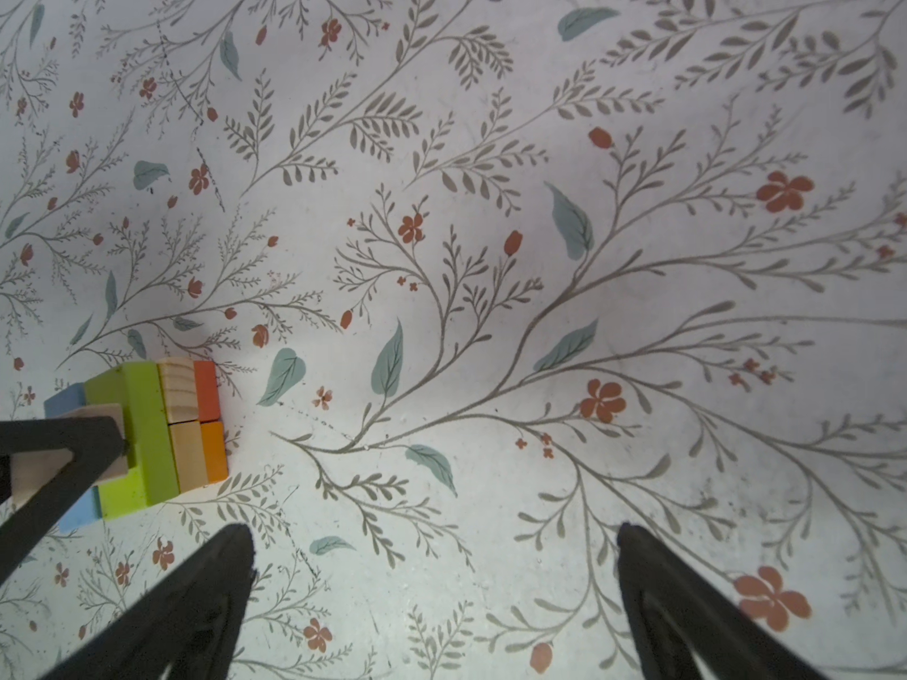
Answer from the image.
Query: Viewed in portrait after a clockwise quarter-turn, does the tan block at pixel column 177, row 369 lie toward the bottom or top?
Result: Top.
Query: If the left and right halves of the photo were swapped, would the lime green block at pixel column 128, row 386 end up in the right half?
Result: Yes.
Query: Should the camera swing left or right to carry the lime green block at pixel column 128, row 386 away from the centre of the view?
Result: Right.
